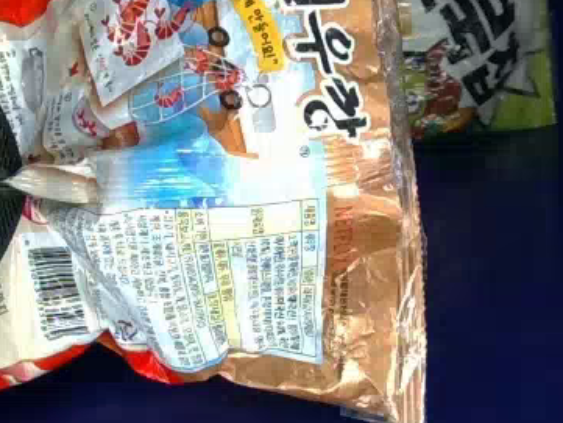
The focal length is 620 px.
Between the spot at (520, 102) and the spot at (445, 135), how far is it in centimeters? Approximately 4.3 cm.
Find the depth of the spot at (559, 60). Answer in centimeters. Approximately 32.6 cm.
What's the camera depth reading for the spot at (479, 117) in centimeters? Approximately 32.3 cm.
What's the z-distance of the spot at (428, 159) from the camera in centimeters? Approximately 31.0 cm.
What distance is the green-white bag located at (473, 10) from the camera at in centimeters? Approximately 30.8 cm.
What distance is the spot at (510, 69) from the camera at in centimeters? Approximately 32.0 cm.
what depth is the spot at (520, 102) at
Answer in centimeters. Approximately 32.6 cm.
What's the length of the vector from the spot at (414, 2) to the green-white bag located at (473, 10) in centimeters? Approximately 3.1 cm.
